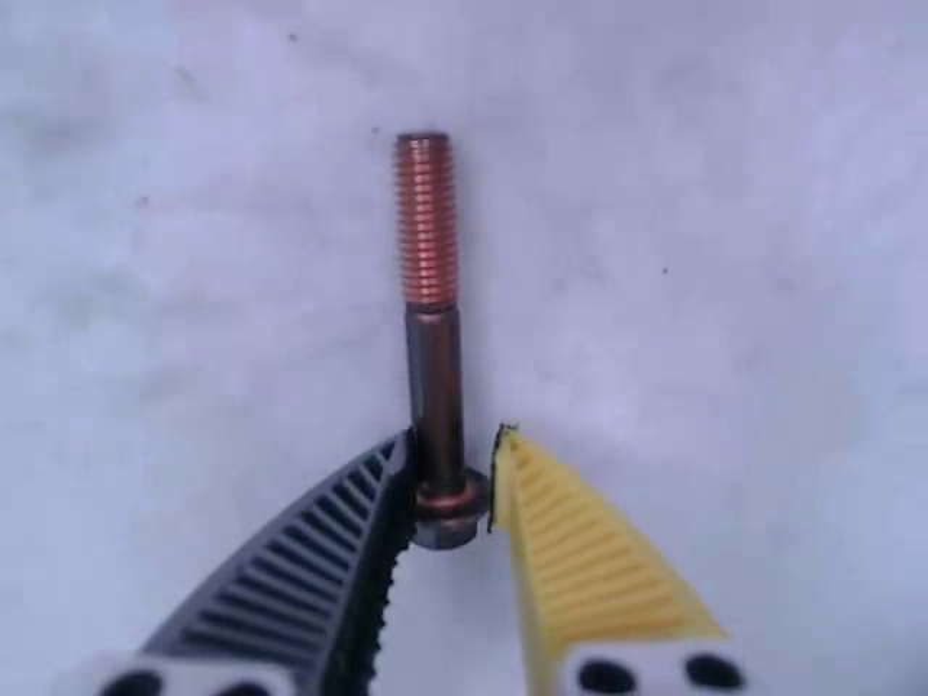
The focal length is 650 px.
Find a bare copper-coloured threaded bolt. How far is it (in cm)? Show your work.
Pixel: (427, 221)
Opposite edges: (422, 133), (431, 308)
Size in pixels = √((431 - 422)² + (308 - 133)²) = 175 px
Actual size ≈ 3.1 cm
Depth = focal length · actual size / size in pixels = 650 · 3.1 / 175 = 11.5 cm
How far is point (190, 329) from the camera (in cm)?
12.6
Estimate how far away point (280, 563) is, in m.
0.093
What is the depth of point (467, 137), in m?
0.120
